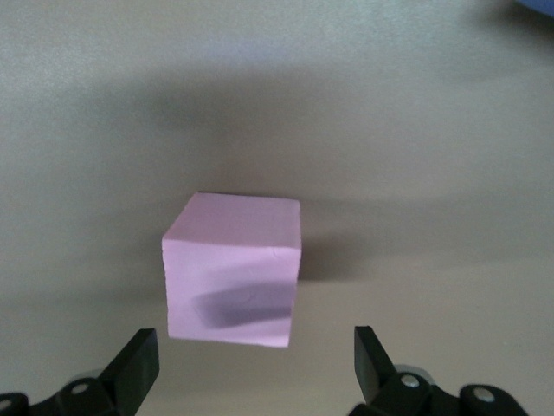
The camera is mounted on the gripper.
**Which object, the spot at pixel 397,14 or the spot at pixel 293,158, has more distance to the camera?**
The spot at pixel 293,158.

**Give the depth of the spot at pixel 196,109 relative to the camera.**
Close to 7.2 inches.

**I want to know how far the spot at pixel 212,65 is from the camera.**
Roughly 6.8 inches.

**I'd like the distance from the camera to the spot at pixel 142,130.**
It's 7.4 inches away.

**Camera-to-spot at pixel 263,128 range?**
The spot at pixel 263,128 sits about 7.3 inches away.

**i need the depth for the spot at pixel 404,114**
The spot at pixel 404,114 sits about 7.0 inches away.

